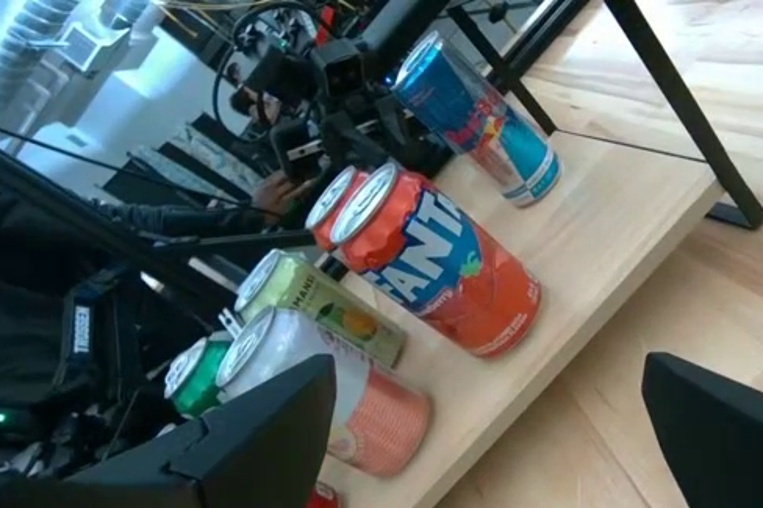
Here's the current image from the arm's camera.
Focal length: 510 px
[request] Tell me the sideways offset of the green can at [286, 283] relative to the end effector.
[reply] 0.127m to the left.
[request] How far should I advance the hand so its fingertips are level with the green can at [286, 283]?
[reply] About 0.243m.
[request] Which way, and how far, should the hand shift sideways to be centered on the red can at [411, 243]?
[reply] 0.030m to the left.
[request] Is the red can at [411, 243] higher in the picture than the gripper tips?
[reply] Yes.
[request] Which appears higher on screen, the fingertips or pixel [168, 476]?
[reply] The fingertips.
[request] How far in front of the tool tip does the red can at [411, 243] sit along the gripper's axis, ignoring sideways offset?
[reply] About 0.154m.
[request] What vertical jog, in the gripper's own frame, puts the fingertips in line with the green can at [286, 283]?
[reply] 0.072m down.
